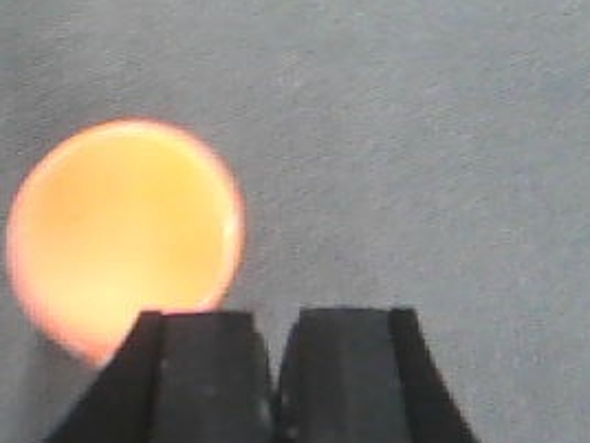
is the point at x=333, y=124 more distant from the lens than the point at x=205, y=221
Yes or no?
Yes
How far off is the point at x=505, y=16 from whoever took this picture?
12.2 inches
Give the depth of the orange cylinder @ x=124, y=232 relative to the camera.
8.5 inches
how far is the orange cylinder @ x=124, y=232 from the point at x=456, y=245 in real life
4.3 inches
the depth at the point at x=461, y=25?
12.1 inches
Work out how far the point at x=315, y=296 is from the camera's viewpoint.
11.4 inches
